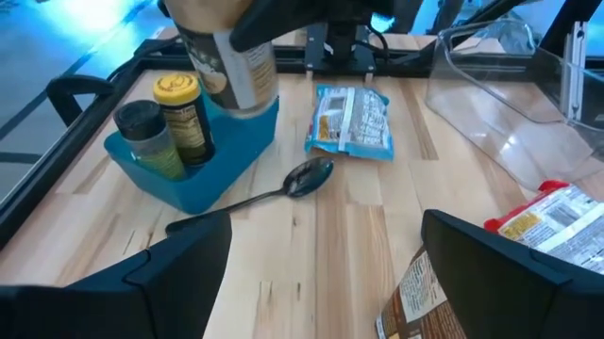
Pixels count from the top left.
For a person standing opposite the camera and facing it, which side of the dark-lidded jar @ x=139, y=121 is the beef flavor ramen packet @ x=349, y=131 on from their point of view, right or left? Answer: left
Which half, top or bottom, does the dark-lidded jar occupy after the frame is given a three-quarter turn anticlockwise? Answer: top
